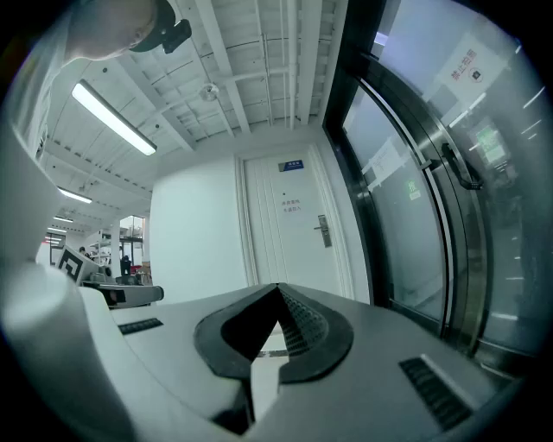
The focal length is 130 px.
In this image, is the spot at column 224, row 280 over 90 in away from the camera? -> no
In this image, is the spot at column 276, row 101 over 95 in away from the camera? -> no
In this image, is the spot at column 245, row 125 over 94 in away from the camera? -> no
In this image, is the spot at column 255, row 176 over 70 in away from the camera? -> no
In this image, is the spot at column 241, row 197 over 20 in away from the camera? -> yes
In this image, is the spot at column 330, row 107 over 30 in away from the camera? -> yes
